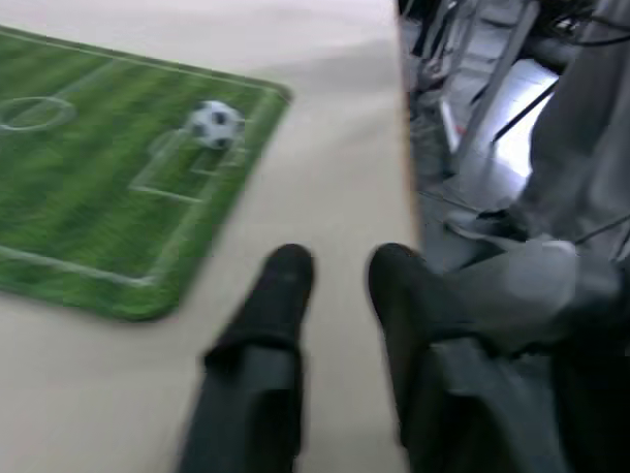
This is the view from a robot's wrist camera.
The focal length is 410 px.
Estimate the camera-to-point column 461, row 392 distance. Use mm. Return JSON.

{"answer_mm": 59}

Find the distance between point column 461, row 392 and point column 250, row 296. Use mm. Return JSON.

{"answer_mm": 40}

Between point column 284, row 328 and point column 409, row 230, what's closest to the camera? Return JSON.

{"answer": "point column 284, row 328"}

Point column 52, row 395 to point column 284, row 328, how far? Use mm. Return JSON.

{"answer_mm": 73}

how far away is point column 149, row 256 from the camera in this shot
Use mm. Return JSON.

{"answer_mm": 137}

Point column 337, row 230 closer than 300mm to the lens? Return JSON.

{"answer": true}

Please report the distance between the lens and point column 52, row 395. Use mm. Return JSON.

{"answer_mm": 100}

